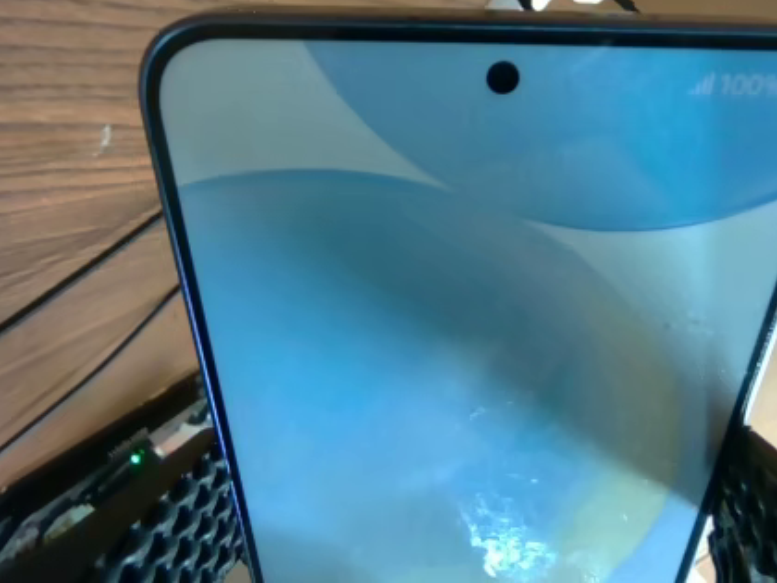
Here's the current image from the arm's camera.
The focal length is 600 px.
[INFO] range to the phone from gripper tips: 3.2 cm
